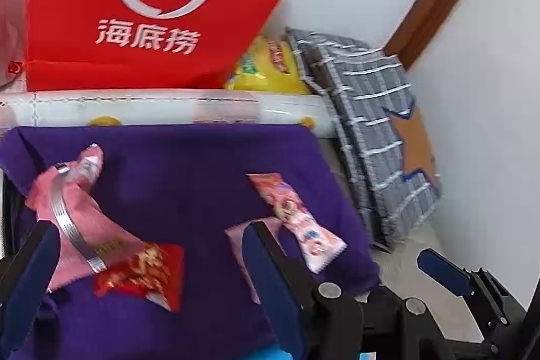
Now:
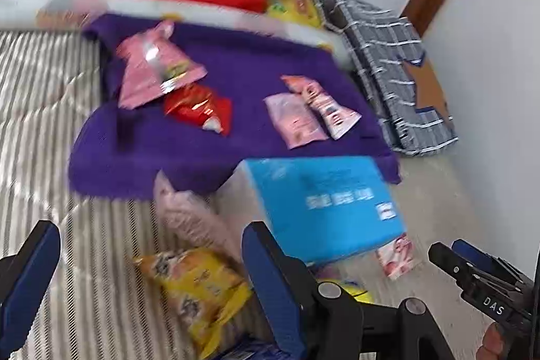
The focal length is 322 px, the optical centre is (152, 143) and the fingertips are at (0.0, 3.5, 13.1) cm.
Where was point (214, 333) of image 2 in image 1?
out of view
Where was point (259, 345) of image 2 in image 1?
out of view
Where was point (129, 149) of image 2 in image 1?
out of view
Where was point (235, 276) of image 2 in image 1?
out of view
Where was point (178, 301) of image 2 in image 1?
out of view
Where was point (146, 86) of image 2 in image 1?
[69, 264]
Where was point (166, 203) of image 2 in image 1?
out of view
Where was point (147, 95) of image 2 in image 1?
[72, 273]
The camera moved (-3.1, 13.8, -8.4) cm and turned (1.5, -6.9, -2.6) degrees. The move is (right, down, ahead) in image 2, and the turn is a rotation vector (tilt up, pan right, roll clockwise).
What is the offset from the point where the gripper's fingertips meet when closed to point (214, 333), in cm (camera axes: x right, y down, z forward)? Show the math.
Match in image 1: out of view, so can't triangulate
Depth ≈ 16.9 cm
Right of the camera ≈ 3.8 cm
Down from the camera ≈ 11.6 cm
Offset = (right, down, depth) - fingertips = (3.8, 11.6, 16.9) - (0.0, 3.5, 13.1) = (3.8, 8.1, 3.8) cm
Between the fingers? no
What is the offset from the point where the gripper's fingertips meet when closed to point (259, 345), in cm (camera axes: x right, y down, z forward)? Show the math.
Match in image 1: out of view, so can't triangulate
Depth ≈ 17.0 cm
Right of the camera ≈ 6.9 cm
Down from the camera ≈ 13.1 cm
Offset = (right, down, depth) - fingertips = (6.9, 13.1, 17.0) - (0.0, 3.5, 13.1) = (6.9, 9.6, 3.9) cm
Between the fingers? no
